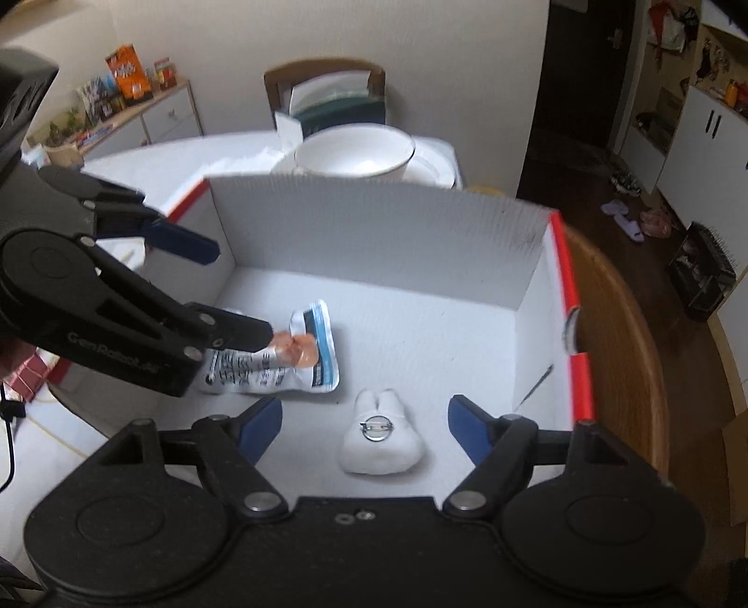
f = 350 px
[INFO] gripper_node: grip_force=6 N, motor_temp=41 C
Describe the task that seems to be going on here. Grippers seem to be putting small items into an open box or taking them out of it.
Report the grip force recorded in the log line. The recorded grip force is 6 N.
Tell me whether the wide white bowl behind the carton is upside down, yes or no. No, the bowl is upright with its opening facing up.
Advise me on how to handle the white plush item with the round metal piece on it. Grip it gently by its soft sides and avoid the metal pin on its back.
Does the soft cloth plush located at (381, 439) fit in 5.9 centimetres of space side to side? yes
